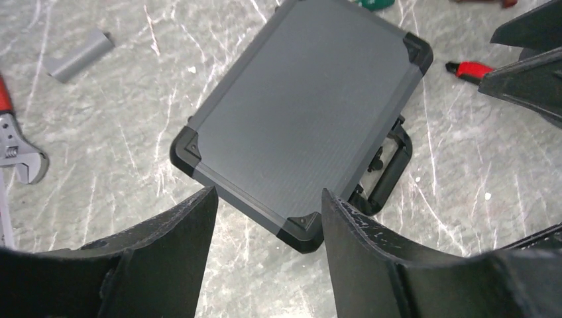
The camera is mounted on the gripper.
How far does the surface at (173, 79) lie from the point of view of this shot? Answer in inches. Reply in plain English.
It's 18.4 inches away.
How far does the surface at (326, 227) lie from the point of view of this shot? Answer in inches. Reply in plain English.
It's 5.1 inches away.
How far does the surface at (193, 53) lie from the point of view of this shot? Answer in inches. Reply in plain English.
It's 18.9 inches away.
How far does the surface at (451, 22) lie from the point of view of this shot? Answer in inches. Reply in plain English.
It's 19.5 inches away.
How far does the surface at (356, 152) lie from the point of view of this shot? Answer in inches. Reply in plain English.
It's 13.3 inches away.
How far does the surface at (36, 116) lie from the point of view of this shot? Answer in inches. Reply in plain English.
It's 17.8 inches away.
